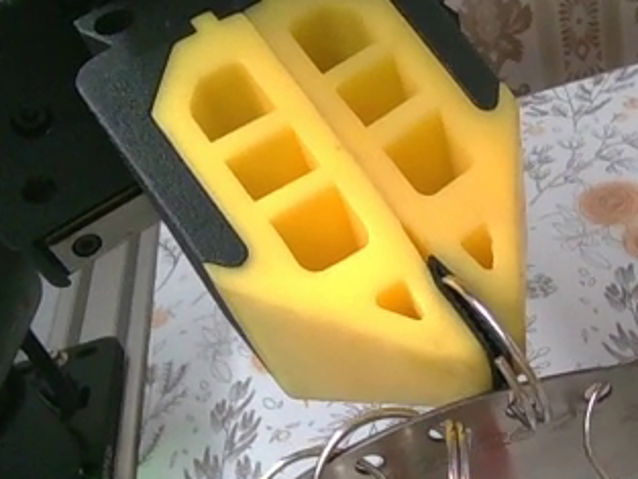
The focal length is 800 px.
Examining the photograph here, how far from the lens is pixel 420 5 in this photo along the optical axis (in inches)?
4.75

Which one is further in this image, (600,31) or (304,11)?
(600,31)

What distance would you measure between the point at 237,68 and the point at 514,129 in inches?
1.60

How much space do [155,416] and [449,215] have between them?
330mm

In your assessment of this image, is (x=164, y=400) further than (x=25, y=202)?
Yes

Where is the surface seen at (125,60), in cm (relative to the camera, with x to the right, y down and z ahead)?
(-2.7, -2.5, 12.0)

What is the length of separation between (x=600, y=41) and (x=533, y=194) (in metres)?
0.229

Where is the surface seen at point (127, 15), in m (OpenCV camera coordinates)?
(-0.028, -0.033, 0.128)

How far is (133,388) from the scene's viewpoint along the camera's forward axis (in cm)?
43.3

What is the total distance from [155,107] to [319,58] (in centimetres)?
2.5

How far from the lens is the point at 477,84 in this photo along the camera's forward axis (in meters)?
0.116

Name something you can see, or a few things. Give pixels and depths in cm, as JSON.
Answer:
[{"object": "curved silvery metal strip", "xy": [559, 427], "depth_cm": 10.9}]

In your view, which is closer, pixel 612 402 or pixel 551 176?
pixel 612 402

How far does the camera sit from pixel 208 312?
1.523 feet

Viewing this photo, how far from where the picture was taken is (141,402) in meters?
0.422

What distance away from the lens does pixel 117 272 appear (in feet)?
1.718

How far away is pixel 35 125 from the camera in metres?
0.142

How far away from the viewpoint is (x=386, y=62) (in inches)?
4.66
